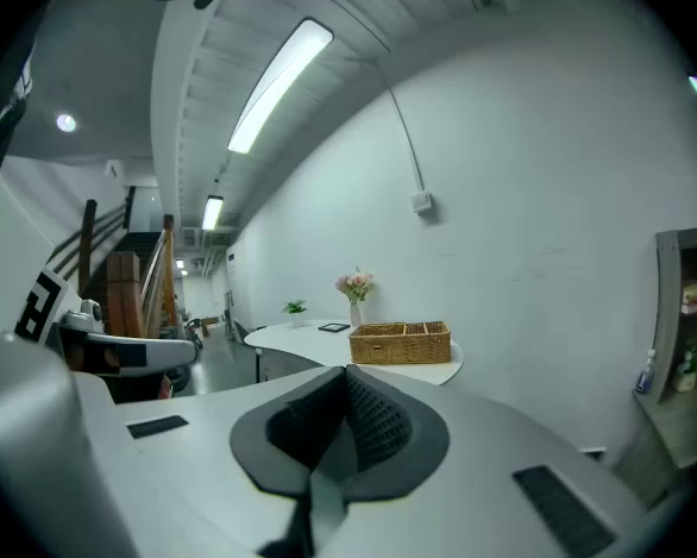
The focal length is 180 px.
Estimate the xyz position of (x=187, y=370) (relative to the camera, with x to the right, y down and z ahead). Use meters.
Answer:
(-2.423, 1.380, 1.971)

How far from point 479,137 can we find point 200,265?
5875 mm

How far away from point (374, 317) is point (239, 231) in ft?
11.261

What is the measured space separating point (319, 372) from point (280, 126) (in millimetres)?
2331

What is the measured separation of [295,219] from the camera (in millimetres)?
1681

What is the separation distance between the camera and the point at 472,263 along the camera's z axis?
69.9 cm

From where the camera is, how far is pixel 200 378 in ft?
6.473

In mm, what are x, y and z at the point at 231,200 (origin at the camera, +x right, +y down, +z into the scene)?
(-2105, -1424, 2749)

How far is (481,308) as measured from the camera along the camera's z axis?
2.232 ft

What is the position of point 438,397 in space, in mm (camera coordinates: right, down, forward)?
(43, 56, 71)

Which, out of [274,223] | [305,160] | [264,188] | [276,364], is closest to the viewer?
[276,364]

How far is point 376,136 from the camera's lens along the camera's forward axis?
3.210ft

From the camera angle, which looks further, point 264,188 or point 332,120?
point 264,188

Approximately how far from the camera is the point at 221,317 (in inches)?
176.16

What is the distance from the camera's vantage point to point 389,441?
6.4 cm

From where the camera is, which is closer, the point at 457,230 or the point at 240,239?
the point at 457,230

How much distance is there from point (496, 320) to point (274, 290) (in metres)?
2.146

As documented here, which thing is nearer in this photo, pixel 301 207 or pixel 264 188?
pixel 301 207

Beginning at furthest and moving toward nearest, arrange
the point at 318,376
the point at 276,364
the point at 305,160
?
the point at 305,160 > the point at 276,364 > the point at 318,376

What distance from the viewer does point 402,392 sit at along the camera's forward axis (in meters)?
0.077

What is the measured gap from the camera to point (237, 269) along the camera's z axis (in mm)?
3467

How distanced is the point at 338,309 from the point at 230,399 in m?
1.259

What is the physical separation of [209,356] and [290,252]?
3.037 meters
